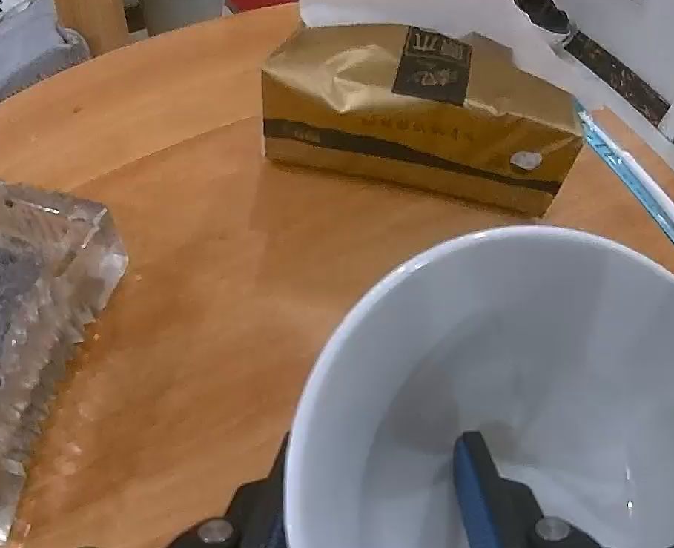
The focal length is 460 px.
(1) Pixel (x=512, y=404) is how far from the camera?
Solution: About 12.7 cm.
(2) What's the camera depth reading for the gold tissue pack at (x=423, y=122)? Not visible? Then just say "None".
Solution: About 20.1 cm.
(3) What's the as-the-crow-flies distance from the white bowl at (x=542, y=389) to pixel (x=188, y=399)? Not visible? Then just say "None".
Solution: About 13.3 cm.
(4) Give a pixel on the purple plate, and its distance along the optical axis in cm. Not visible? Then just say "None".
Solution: None
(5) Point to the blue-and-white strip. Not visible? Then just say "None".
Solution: (x=646, y=189)
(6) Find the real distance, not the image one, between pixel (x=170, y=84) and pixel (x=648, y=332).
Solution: About 32.2 cm.
